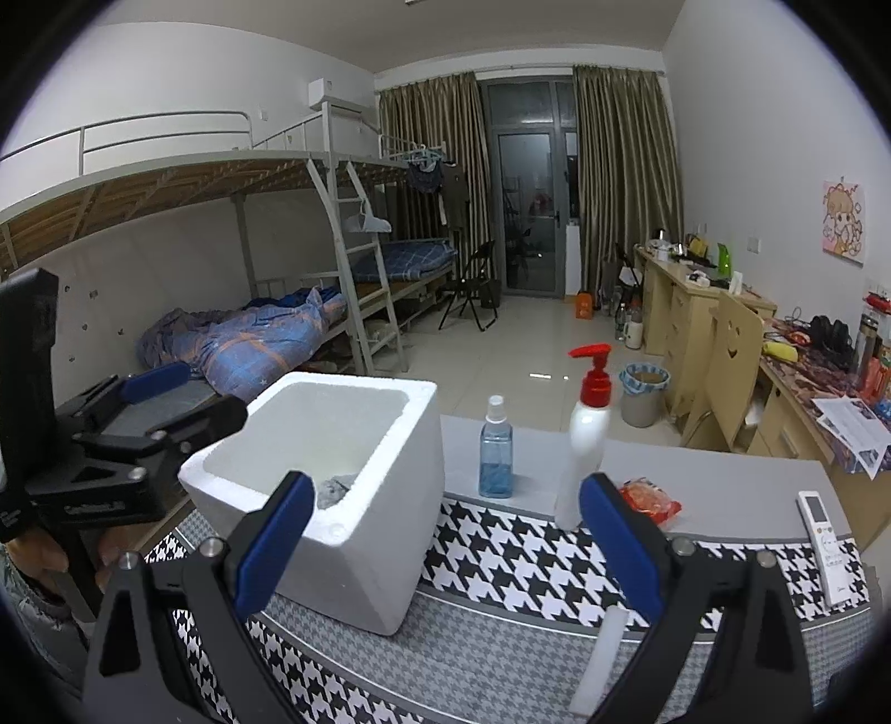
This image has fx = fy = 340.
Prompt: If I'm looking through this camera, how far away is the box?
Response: approximately 211 mm

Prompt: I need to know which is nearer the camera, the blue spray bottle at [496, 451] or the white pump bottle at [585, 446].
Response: the white pump bottle

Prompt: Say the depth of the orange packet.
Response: approximately 314 mm

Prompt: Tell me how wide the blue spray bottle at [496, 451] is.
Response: approximately 36 mm

